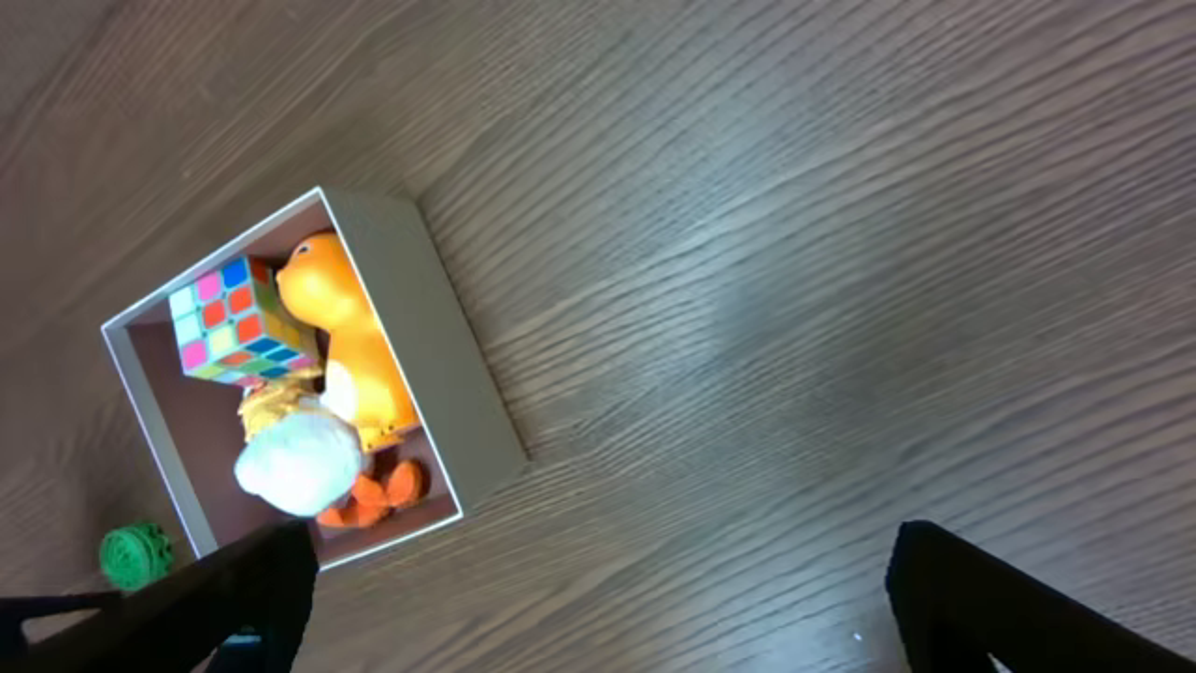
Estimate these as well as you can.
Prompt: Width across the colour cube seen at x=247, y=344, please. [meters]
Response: 0.069m.

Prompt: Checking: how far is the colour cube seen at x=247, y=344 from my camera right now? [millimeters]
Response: 363mm.

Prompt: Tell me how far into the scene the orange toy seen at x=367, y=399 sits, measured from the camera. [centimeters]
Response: 34.9cm.

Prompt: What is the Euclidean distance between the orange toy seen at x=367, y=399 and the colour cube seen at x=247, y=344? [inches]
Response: 3.3in.

